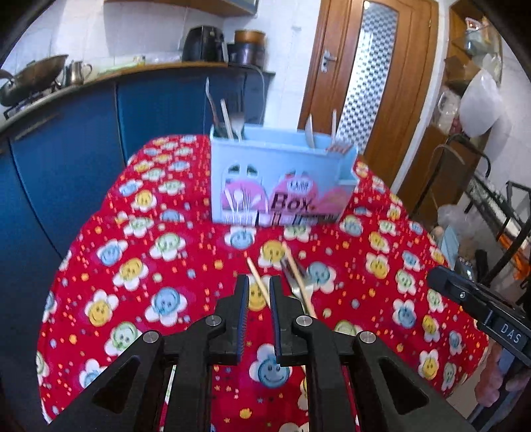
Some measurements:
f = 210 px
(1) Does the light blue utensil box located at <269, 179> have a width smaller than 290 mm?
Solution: yes
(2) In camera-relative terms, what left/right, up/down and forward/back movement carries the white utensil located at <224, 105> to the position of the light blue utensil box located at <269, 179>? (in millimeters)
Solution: 52 mm to the right; 87 mm down; 15 mm forward
